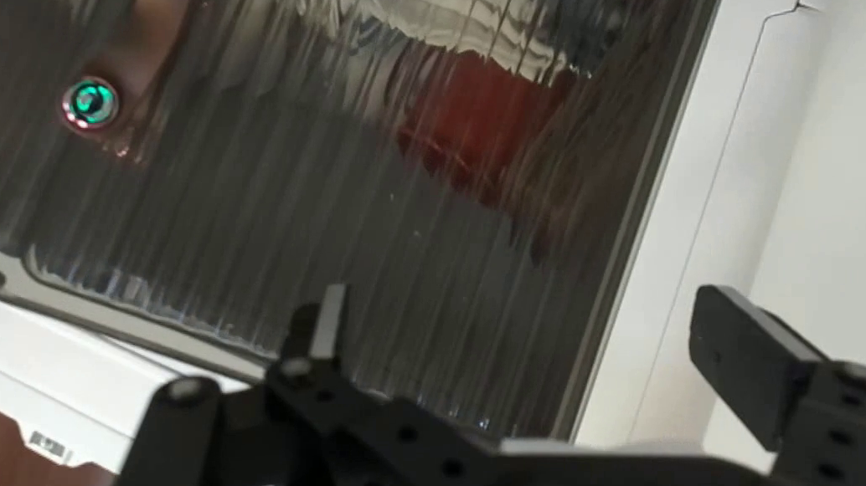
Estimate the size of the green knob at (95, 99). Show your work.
Actual size ≈ 2.5 cm
Edge pixels: (71, 124), (109, 86)
Apparent size = √((109 - 71)² + (124 - 86)²) = 54 px
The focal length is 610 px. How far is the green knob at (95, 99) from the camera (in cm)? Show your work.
Depth = focal length × actual size / apparent size = 610 × 2.5 / 54 = 28.2 cm
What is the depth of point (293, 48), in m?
0.281
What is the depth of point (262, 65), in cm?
28.0
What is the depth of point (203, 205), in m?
0.270
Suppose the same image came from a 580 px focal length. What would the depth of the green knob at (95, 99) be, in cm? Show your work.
Depth = focal length × actual size / apparent size = 580 × 2.5 / 54 = 26.9 cm
